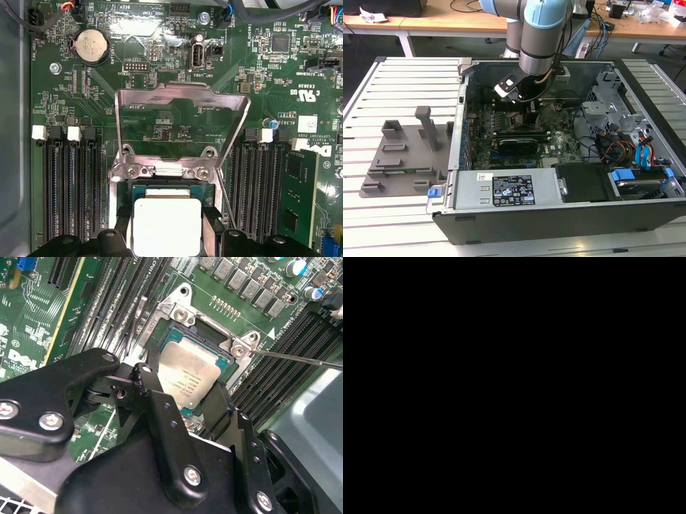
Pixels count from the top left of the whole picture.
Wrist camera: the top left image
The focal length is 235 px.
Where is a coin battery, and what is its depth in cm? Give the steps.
Position in the image: (91, 45)
Edge pixels: (77, 31), (105, 60)
Size in pixels = sqrt((105 - 77)^2 + (60 - 31)^2) = 40 px
Real size: about 2.5 cm
Distance from the camera = focal length * real size / size in pixels = 235 * 2.5 / 40 = 14.7 cm
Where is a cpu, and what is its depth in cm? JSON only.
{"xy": [167, 226], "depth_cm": 14.4}
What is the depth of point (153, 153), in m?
0.157
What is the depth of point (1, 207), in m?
0.129
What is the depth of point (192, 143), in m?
0.158
